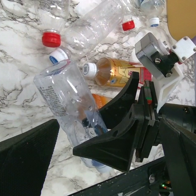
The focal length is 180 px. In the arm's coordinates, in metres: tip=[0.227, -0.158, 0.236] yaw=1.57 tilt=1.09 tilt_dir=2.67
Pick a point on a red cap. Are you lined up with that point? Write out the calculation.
Red cap: pixel (51, 39)
Spot straight below the gripper: (62, 117)
Offset right in the image ≈ 0.024 m (measured parallel to the ground, though from here the point appears left of the landing spot)
Offset up in the image ≈ 0.130 m
Image right, in the arm's axes = (cos(yaw), sin(yaw)) = (cos(1.57), sin(1.57)) = (0.001, 1.000)
Image up, in the arm's axes = (-sin(yaw), cos(yaw)) = (-1.000, 0.001)
Move = offset right × image right + offset up × image up = 0.024 × (0.001, 1.000) + 0.130 × (-1.000, 0.001) = (-0.130, 0.024) m
Target = tip + move = (0.227, -0.158) + (-0.130, 0.024) = (0.097, -0.134) m
Distance to move = √((-0.130)² + 0.024²) = 0.132 m
Lined up (within 0.02 m)? 0.132 ≥ 0.02, so no
